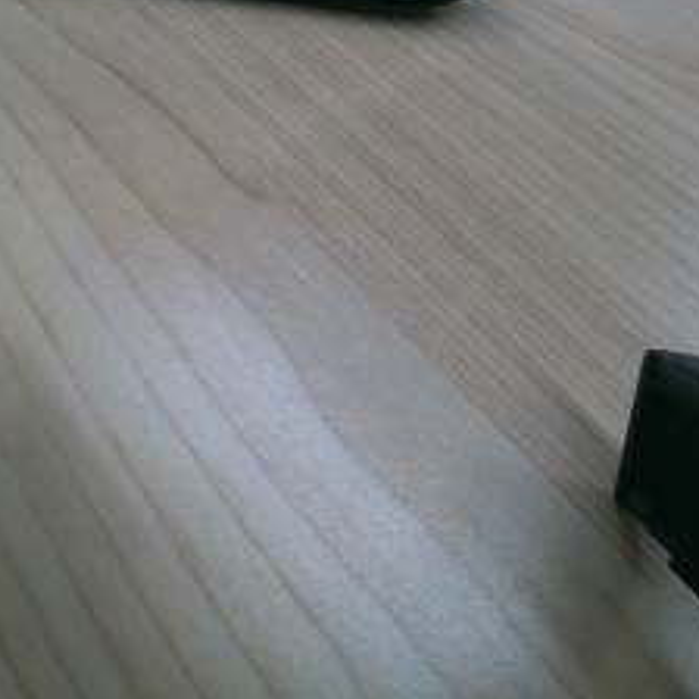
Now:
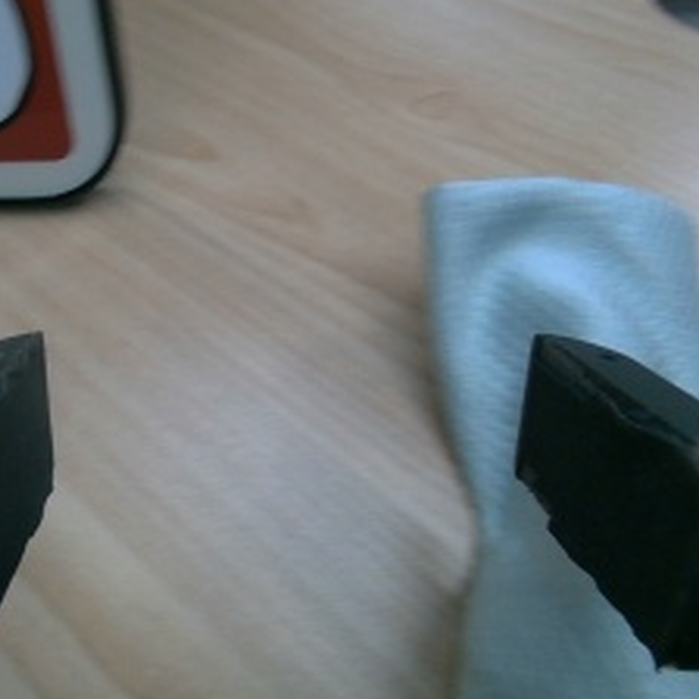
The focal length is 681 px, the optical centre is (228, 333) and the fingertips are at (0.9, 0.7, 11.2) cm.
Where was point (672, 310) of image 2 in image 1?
out of view
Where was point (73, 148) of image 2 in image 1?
out of view
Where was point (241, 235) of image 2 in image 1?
[664, 94]
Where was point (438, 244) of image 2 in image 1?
out of view
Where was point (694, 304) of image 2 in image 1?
out of view
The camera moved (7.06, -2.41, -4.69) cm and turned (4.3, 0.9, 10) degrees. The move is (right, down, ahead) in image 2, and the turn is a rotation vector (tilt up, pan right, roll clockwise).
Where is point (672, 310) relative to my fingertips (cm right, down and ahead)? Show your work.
Same point in image 1: out of view, so can't triangulate
Estimated depth ≈ 13.3 cm
Right of the camera = (x - centre x) * depth / focal length = (672 - 228) * 13.3 / 681 = 8.7 cm
Down from the camera = (y - centre y) * depth / focal length = (310 - 333) * 13.3 / 681 = -0.4 cm
From the fingertips = (right, down, depth) - fingertips = (8.7, -0.4, 13.3) - (0.9, 0.7, 11.2) = (7.8, -1.1, 2.1) cm
Between the fingers? no
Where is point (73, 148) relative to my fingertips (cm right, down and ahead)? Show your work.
Same point in image 1: out of view, so can't triangulate
Estimated depth ≈ 17.7 cm
Right of the camera = (x - centre x) * depth / focal length = (73 - 228) * 17.7 / 681 = -4.0 cm
Down from the camera = (y - centre y) * depth / focal length = (148 - 333) * 17.7 / 681 = -4.8 cm
From the fingertips = (right, down, depth) - fingertips = (-4.0, -4.8, 17.7) - (0.9, 0.7, 11.2) = (-4.9, -5.5, 6.5) cm
Between the fingers? no
